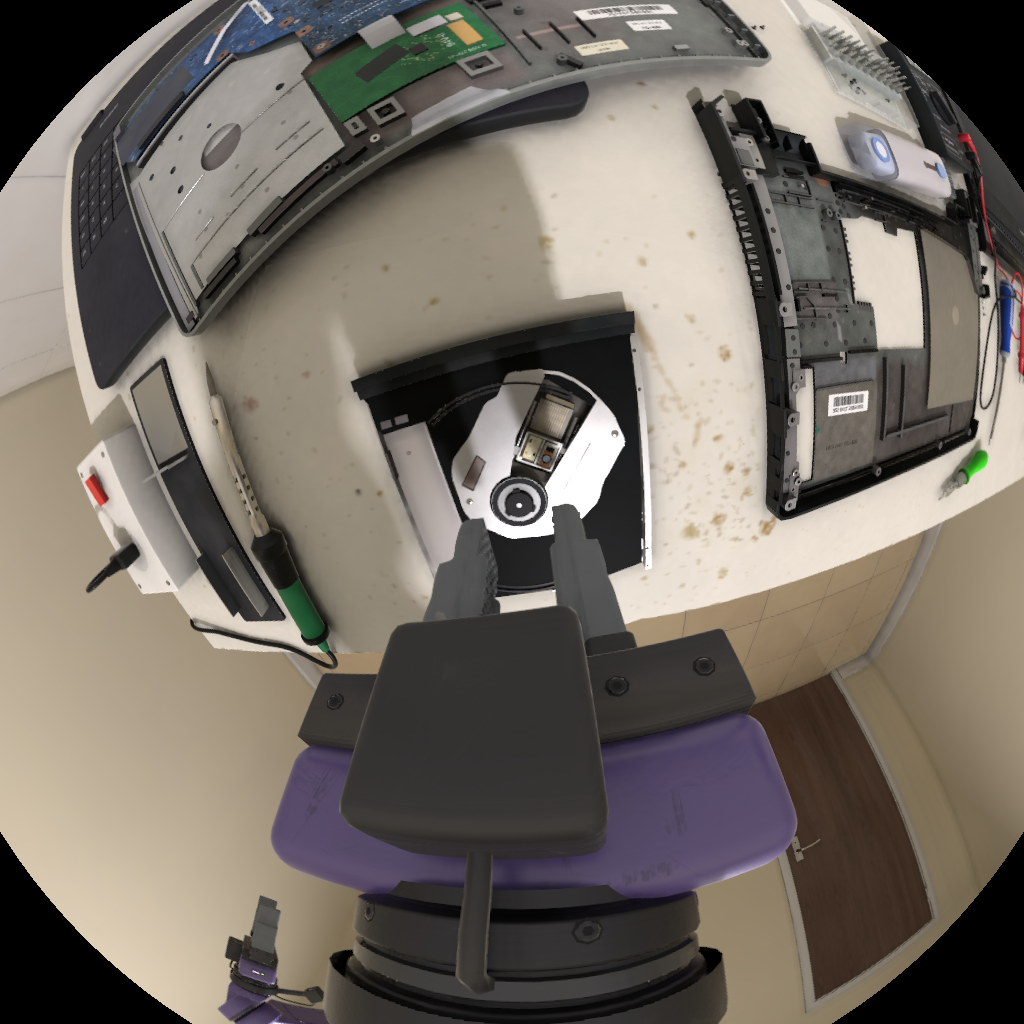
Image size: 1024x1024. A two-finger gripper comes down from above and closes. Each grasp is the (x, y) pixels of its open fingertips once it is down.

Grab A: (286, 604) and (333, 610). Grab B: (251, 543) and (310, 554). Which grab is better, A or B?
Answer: B

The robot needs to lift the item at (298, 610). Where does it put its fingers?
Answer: [[246, 518], [285, 514]]

